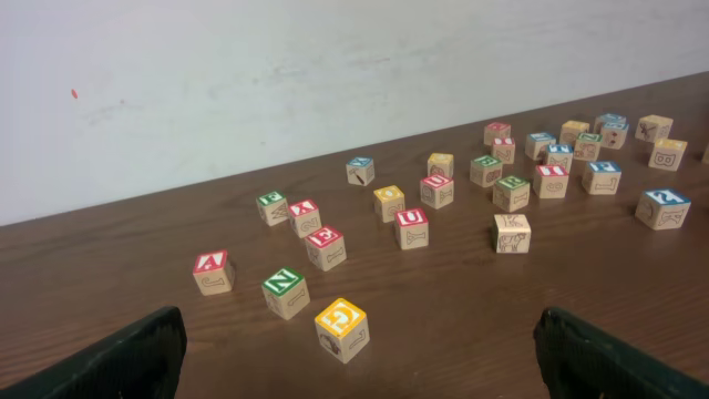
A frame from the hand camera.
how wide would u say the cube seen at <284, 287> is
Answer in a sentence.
The estimated width of the cube seen at <284, 287> is 4.2 cm.

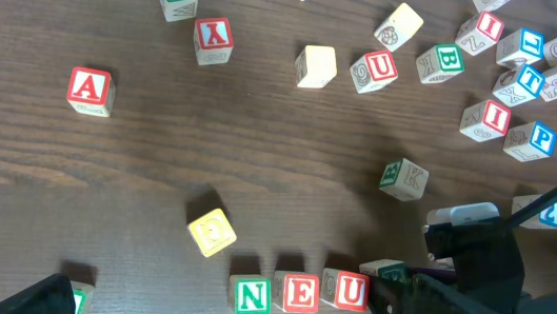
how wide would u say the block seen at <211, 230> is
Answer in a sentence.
The estimated width of the block seen at <211, 230> is 3.1 cm.

